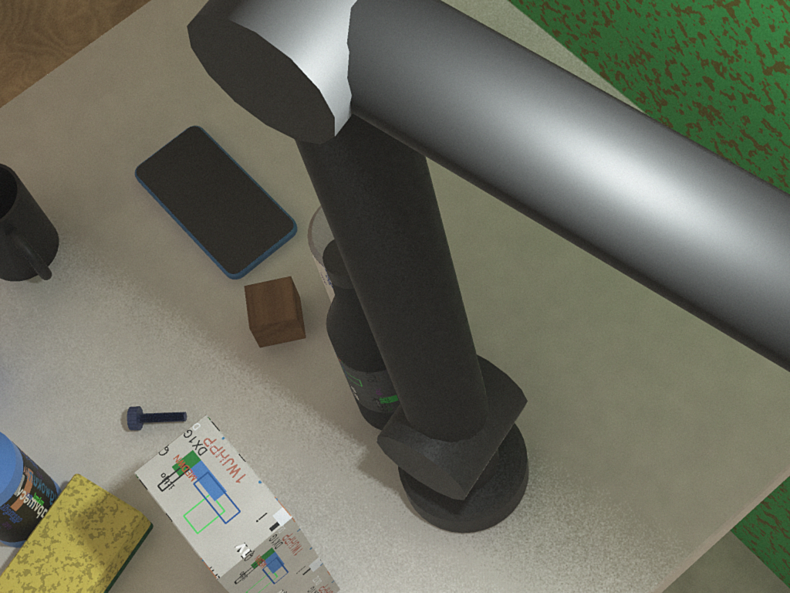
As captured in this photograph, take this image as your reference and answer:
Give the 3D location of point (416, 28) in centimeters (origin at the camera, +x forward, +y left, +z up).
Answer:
(51.2, -0.8, 10.3)

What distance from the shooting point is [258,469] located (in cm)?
104.3

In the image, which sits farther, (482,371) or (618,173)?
(482,371)

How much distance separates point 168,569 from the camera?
1.015 metres

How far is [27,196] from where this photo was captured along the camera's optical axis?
1103 mm

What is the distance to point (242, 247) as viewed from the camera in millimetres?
1128

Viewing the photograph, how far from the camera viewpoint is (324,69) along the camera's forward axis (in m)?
0.511

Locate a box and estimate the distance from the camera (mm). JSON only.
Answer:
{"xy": [231, 516], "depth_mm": 842}

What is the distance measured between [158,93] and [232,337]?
26.8cm

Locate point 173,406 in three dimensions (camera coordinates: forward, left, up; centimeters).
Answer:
(107.8, 17.9, -8.9)

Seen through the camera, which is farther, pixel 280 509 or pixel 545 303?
pixel 545 303

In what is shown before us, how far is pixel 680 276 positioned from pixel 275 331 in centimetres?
61.8

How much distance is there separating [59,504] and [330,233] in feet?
0.962

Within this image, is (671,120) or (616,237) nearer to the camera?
(616,237)

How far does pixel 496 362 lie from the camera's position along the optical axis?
1056 millimetres

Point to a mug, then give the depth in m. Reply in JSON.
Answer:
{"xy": [23, 232], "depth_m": 1.106}

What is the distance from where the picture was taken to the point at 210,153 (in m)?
1.178

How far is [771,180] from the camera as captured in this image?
1150 millimetres

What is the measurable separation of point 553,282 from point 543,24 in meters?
0.347
